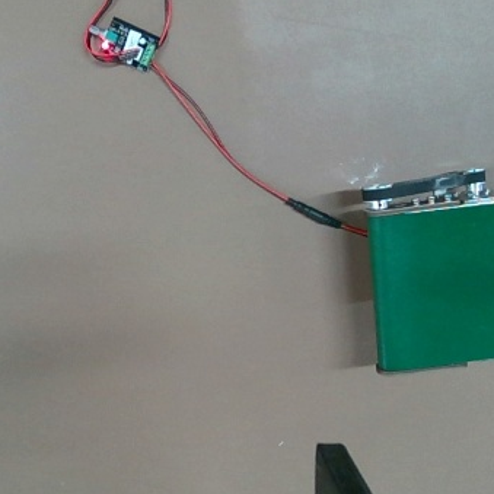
The small circuit board is at a depth of 21.1 inches.
A grasp on the small circuit board requires a jaw opening of about 1.4 inches.
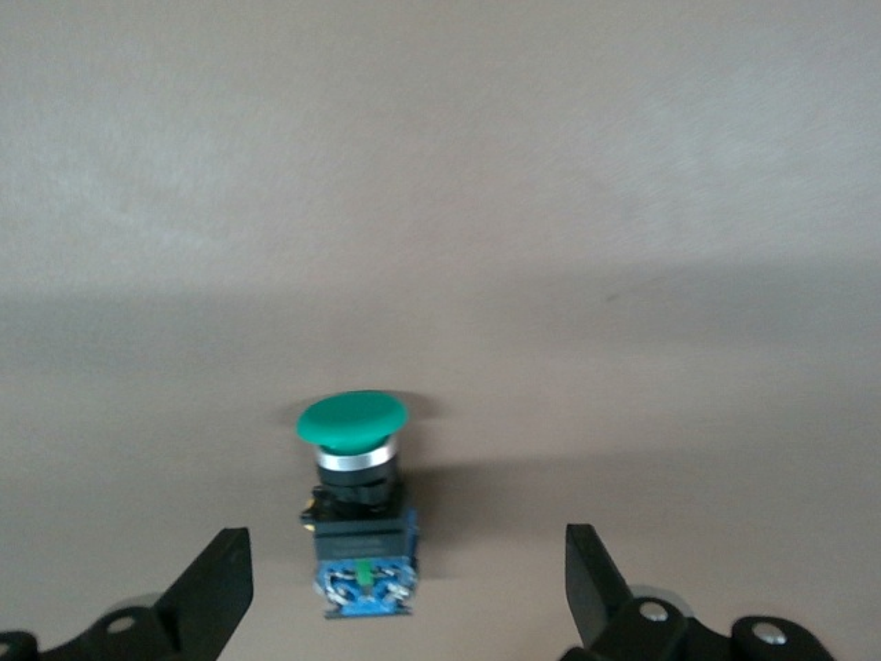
The green-capped button at <350, 423> is at a depth of 7.2 inches.
A grasp on the green-capped button at <350, 423> requires a jaw opening of about 1.4 inches.
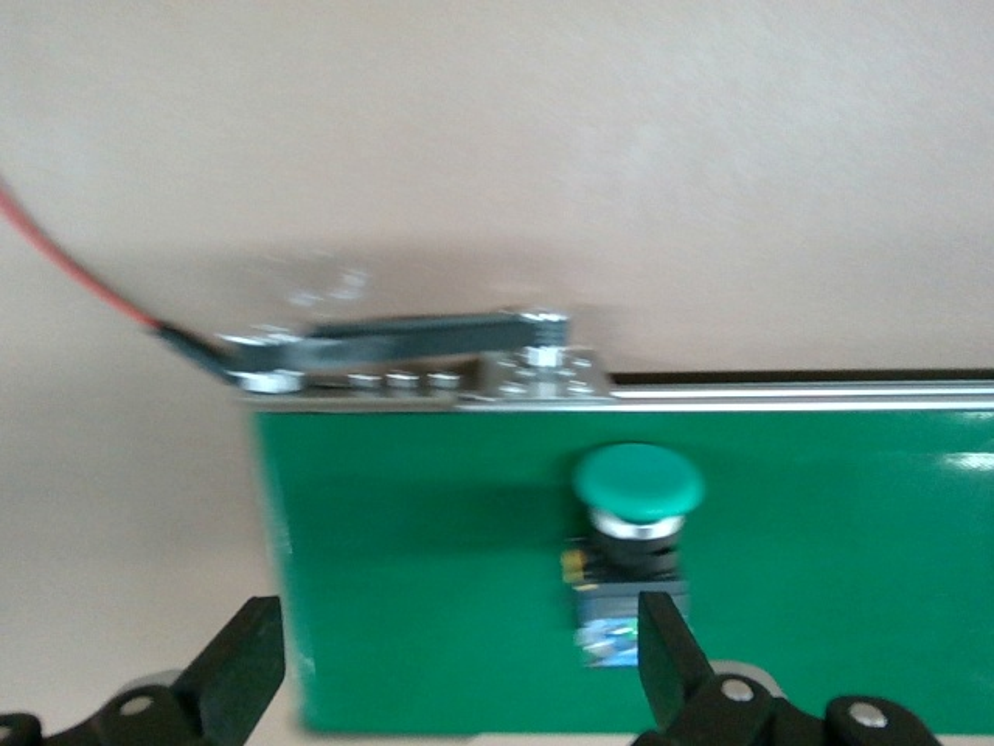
The green-capped button is at a depth of 8.2 inches.
